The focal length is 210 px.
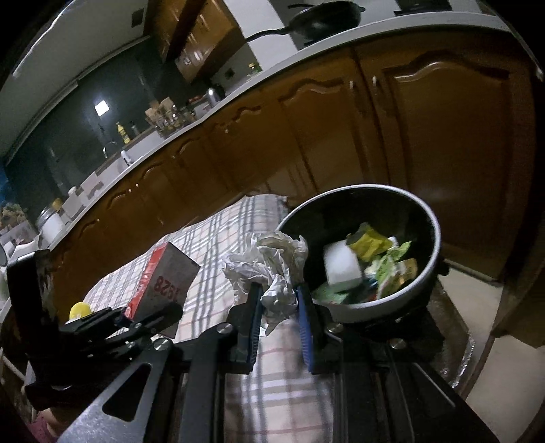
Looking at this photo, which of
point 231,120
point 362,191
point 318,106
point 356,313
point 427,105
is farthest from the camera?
point 231,120

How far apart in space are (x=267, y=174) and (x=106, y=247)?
123.3 cm

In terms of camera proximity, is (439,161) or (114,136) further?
(114,136)

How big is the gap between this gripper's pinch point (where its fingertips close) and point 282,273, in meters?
0.011

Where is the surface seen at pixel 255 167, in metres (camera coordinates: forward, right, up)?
(1.217, -0.121, 0.390)

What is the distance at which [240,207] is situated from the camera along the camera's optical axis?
42.8 cm

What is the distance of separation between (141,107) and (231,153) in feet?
3.988

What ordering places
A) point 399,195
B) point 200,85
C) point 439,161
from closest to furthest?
point 399,195 < point 439,161 < point 200,85

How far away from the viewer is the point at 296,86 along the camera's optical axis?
0.593 m

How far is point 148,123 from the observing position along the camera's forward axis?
59.80 inches

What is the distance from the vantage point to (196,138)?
1.365 m

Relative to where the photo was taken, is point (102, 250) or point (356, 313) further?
point (102, 250)

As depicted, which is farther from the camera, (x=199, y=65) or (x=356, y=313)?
(x=199, y=65)

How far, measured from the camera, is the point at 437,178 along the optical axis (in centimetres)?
44.2

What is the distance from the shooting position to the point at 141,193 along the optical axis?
1.228 m

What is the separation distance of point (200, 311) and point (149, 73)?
2394mm

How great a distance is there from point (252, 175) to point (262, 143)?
0.351 metres

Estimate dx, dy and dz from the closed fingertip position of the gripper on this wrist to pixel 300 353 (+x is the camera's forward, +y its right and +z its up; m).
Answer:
(0.034, 0.021, -0.071)

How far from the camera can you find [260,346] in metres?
0.172

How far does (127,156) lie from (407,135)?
1.903 m

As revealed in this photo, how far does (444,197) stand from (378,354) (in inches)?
23.96

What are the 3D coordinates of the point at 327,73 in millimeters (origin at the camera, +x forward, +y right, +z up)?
(475, 152, 469)

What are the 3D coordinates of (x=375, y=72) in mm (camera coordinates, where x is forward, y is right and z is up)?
(379, 259, 414)

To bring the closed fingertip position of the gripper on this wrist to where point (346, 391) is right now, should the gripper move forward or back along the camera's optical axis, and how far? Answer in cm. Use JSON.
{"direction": "back", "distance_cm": 8.2}

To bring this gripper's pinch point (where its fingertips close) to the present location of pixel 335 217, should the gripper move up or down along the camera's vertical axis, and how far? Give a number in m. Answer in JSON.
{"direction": "up", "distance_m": 0.059}

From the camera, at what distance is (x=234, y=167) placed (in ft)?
4.753

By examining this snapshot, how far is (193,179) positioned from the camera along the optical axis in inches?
56.29
